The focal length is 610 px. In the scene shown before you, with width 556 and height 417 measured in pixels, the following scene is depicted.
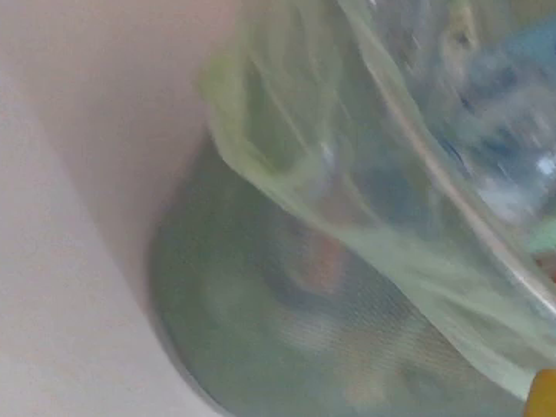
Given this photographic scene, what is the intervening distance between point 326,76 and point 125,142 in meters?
0.301

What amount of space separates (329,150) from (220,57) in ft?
0.312

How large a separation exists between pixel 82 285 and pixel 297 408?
156 millimetres

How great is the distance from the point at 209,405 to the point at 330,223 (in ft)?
0.822

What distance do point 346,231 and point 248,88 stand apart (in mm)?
73

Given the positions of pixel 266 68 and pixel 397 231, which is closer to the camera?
pixel 397 231

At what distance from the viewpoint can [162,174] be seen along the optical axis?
446mm

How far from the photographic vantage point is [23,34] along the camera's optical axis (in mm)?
441

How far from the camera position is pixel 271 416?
1.219ft

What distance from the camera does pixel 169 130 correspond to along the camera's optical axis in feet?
1.525

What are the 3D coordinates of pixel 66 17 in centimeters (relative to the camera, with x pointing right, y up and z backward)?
(-17.0, 15.4, -46.5)

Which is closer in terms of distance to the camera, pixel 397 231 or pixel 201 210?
pixel 397 231

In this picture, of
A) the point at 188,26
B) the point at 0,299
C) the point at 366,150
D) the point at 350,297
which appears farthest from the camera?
the point at 188,26

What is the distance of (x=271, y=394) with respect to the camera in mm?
345

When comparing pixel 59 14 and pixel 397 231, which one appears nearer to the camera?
pixel 397 231

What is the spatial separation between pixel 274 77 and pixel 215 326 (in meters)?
0.170

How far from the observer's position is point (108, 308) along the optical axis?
387mm

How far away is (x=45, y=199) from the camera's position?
15.61 inches

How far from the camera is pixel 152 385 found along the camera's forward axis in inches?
15.03

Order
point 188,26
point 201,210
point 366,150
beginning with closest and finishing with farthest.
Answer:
point 366,150 < point 201,210 < point 188,26

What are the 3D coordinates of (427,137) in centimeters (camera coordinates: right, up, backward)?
(3.7, 1.8, -15.5)

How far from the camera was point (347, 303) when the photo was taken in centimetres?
23.5

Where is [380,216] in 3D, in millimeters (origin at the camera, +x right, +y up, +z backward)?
(27, -2, -166)
